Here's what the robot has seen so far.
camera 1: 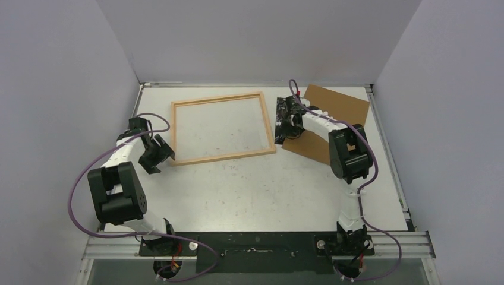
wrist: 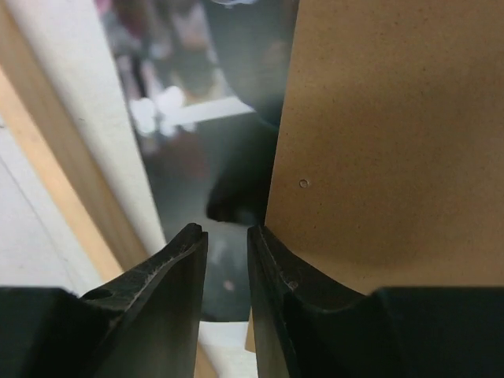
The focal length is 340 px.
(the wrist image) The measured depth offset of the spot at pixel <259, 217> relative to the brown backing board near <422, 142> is 3 centimetres.
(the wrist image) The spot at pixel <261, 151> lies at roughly 14 centimetres from the camera.
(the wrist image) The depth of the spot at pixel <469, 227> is 13 centimetres.
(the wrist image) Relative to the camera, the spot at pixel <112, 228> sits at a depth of 16 centimetres.
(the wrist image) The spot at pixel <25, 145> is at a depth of 14 centimetres.
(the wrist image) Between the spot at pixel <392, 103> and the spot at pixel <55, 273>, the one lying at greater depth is the spot at pixel <55, 273>.
